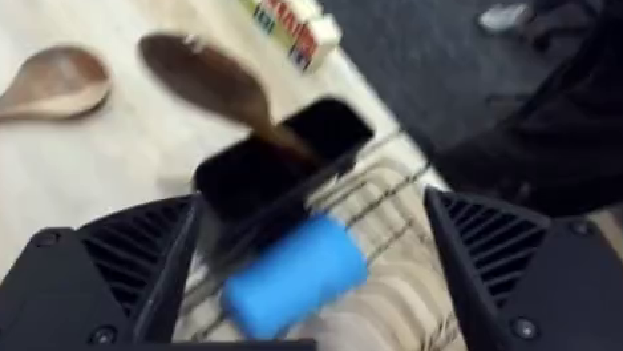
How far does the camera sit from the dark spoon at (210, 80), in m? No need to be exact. 0.27 meters
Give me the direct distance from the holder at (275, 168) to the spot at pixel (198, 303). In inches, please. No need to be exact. 5 inches
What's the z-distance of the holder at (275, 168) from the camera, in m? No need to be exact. 0.38 meters
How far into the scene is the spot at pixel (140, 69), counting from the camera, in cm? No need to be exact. 48 centimeters
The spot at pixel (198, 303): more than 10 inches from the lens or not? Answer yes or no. Yes
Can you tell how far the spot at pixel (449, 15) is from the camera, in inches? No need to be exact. 81 inches
